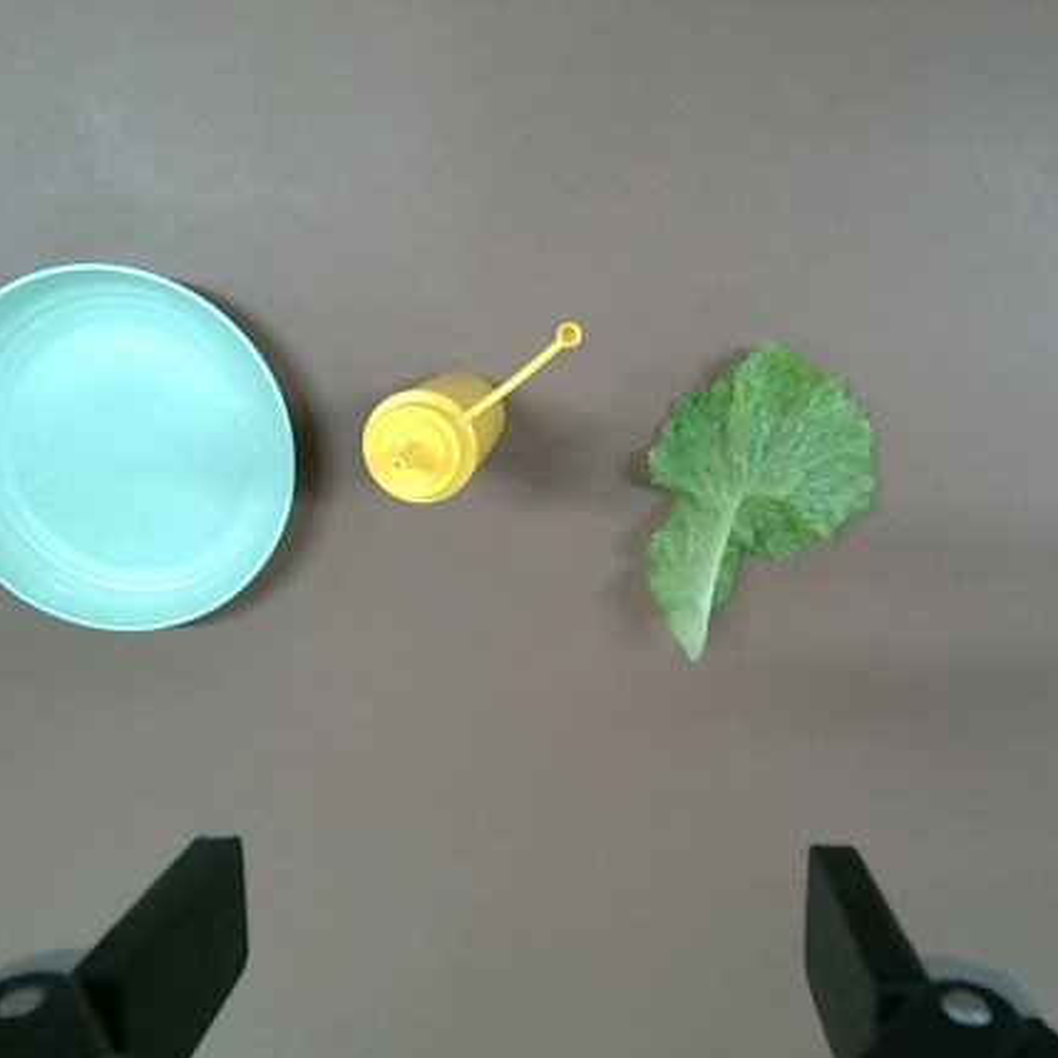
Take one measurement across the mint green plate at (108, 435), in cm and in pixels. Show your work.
Physical size: about 19.6 cm
Edges: (32, 602), (187, 291)
Apparent size = sqrt((187 - 32)^2 + (602 - 291)^2) = 347 px
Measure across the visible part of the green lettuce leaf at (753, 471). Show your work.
Physical size: about 14.1 cm
Edges: (652, 561), (845, 391)
Apparent size = sqrt((845 - 652)^2 + (561 - 391)^2) = 257 px
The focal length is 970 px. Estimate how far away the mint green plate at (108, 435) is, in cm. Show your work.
Distance from the camera = focal length * physical size / apparent size = 970 * 19.6 / 347 = 54.8 cm
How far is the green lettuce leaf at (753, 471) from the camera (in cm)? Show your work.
Distance from the camera = focal length * physical size / apparent size = 970 * 14.1 / 257 = 53.2 cm
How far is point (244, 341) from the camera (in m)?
0.500
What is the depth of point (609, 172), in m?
0.510
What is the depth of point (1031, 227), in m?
0.517
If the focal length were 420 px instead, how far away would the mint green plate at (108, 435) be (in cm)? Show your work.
Distance from the camera = focal length * physical size / apparent size = 420 * 19.6 / 347 = 23.7 cm
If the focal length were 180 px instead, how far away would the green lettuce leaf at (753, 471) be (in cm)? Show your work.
Distance from the camera = focal length * physical size / apparent size = 180 * 14.1 / 257 = 9.9 cm
